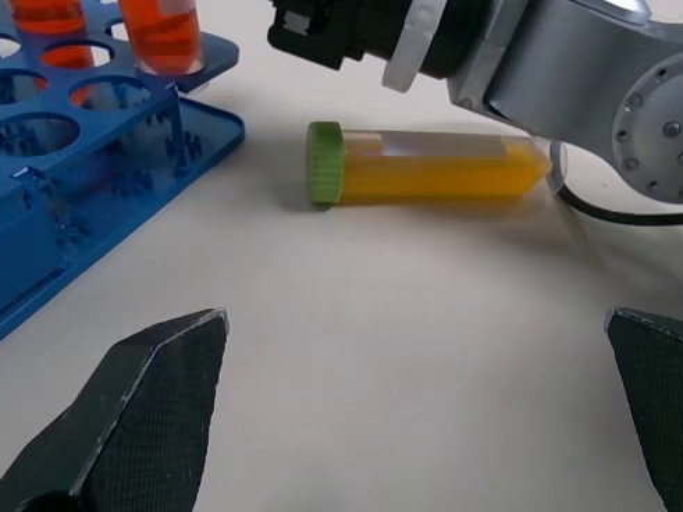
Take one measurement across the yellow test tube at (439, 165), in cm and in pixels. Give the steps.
Physical size ≈ 10.9 cm
Edge pixels: (306, 165), (548, 165)
Size in the image = 548 − 306 = 242 px
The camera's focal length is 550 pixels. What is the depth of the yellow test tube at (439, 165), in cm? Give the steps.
Distance = focal length × physical size ÷ size in the image = 550 × 10.9 ÷ 242 = 24.8 cm
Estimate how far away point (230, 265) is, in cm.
21.4
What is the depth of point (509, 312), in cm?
21.0
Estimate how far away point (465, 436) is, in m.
0.17
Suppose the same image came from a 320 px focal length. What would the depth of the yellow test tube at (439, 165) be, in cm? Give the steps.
Distance = focal length × physical size ÷ size in the image = 320 × 10.9 ÷ 242 = 14.4 cm
